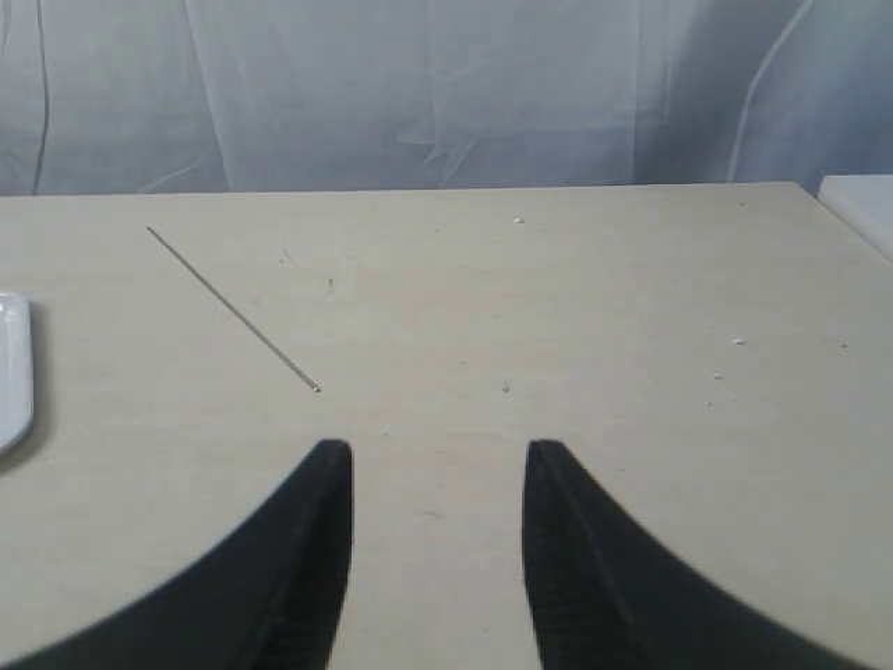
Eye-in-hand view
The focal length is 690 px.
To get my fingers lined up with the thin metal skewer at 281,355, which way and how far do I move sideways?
0.103 meters left
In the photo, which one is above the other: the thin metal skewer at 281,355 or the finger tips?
The thin metal skewer at 281,355
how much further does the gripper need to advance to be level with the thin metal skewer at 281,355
Approx. 0.311 meters
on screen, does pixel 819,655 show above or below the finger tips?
Below
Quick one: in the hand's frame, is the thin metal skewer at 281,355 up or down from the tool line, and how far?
0.115 meters down
